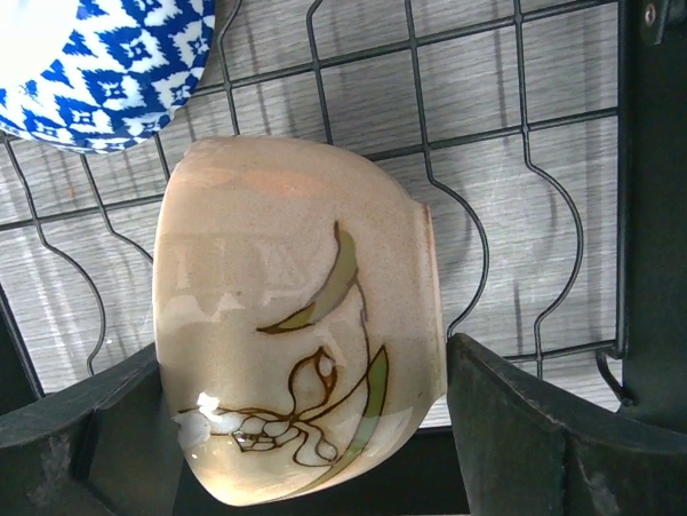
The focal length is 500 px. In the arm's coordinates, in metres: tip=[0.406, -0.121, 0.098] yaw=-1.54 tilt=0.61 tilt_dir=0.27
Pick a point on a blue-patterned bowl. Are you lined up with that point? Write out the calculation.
Blue-patterned bowl: pixel (76, 71)
Where the gripper would land if it went straight down: (321, 340)
Gap right in the picture ≈ -0.080 m
Gap up in the picture ≈ 0.079 m
Picture right, in the arm's axes = (cos(yaw), sin(yaw)) = (cos(-1.54), sin(-1.54)) = (0.031, -1.000)
Picture up, in the arm's axes = (-sin(yaw), cos(yaw)) = (1.000, 0.031)
Move = gap right × picture right + gap up × picture up = -0.080 × (0.031, -1.000) + 0.079 × (1.000, 0.031) = (0.077, 0.082) m
New position = tip + move = (0.406, -0.121) + (0.077, 0.082) = (0.483, -0.039) m
Distance to move = √(0.077² + 0.082²) = 0.112 m
Lined up (within 0.02 m)? 0.112 ≥ 0.02, so no
